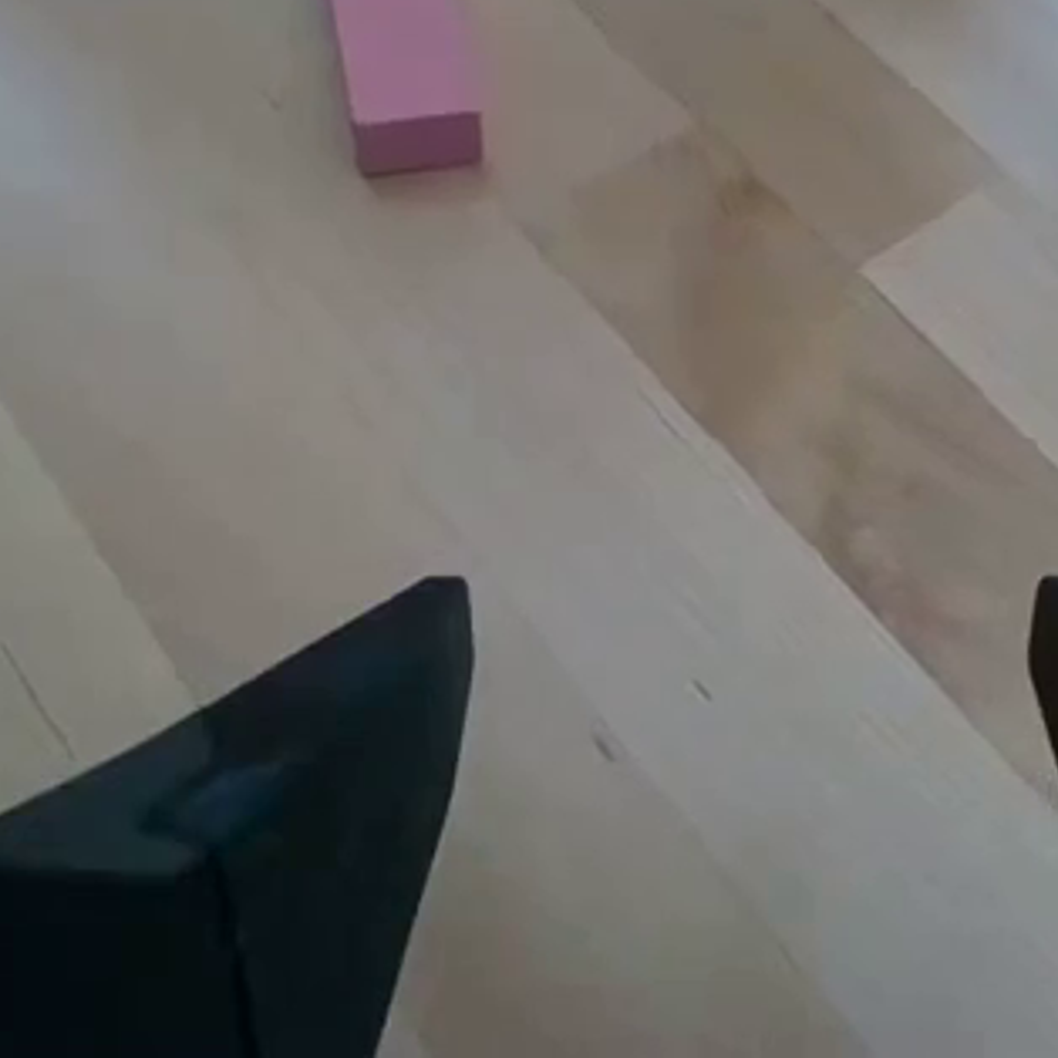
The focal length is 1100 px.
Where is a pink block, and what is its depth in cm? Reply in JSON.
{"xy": [409, 58], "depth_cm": 21.1}
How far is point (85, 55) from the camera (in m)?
0.221
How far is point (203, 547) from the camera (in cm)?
17.6
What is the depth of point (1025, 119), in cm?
24.2
